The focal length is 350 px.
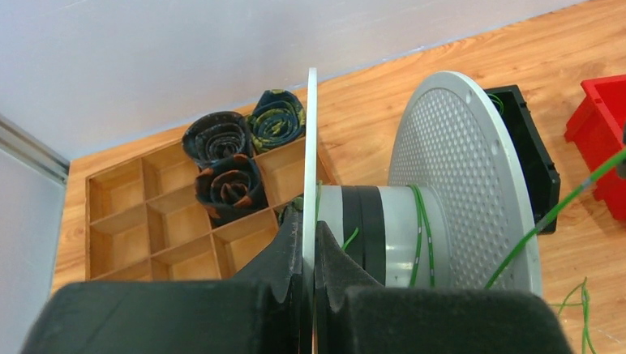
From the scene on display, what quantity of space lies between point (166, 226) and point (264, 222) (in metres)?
0.158

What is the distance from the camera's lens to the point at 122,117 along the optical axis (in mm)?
576

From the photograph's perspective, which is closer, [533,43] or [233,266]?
[233,266]

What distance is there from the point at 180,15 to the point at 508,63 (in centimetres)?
49.8

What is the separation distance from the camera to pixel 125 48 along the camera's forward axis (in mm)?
480

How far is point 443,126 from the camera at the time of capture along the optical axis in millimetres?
166

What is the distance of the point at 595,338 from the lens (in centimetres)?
35.8

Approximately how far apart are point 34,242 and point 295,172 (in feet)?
1.402

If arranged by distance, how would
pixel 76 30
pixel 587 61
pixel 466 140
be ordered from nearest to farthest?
1. pixel 466 140
2. pixel 76 30
3. pixel 587 61

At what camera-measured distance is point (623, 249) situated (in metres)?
0.395

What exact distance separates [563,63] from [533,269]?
1.911 ft

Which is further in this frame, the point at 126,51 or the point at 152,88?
the point at 152,88

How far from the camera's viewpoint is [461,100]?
14.9 centimetres

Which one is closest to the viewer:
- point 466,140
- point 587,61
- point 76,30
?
point 466,140

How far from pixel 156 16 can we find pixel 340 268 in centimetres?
48.2

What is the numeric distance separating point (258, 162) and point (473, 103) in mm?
382

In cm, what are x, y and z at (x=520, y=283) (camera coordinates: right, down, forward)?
(6.1, 3.2, 10.3)

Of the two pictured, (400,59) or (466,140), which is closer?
(466,140)

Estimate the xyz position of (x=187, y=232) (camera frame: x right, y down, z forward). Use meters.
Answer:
(-0.180, 0.080, 0.499)

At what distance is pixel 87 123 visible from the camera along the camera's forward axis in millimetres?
570

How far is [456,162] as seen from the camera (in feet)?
0.494

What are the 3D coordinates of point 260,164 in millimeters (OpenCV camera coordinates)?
(-75, -18, 503)

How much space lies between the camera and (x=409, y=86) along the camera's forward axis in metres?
0.569
